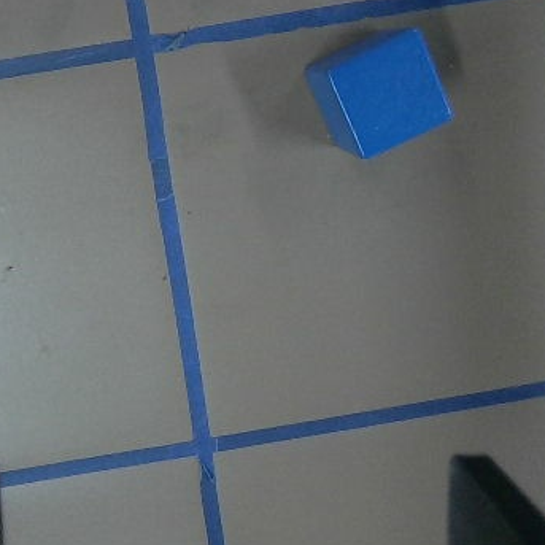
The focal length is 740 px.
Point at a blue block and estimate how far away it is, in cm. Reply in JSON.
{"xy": [378, 91], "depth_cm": 35.6}
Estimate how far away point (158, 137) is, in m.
0.407
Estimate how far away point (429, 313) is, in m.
0.436
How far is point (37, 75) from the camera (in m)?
0.397
